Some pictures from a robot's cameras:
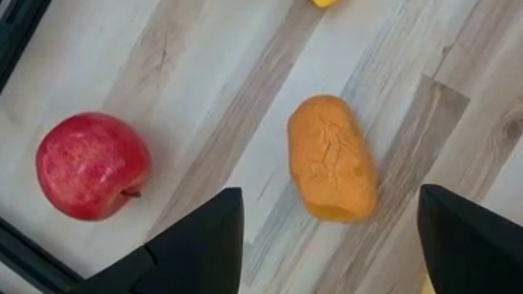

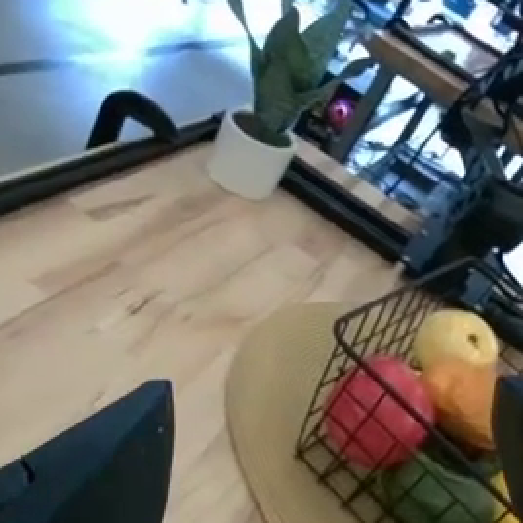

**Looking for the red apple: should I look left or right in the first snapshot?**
left

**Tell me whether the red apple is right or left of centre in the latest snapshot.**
right

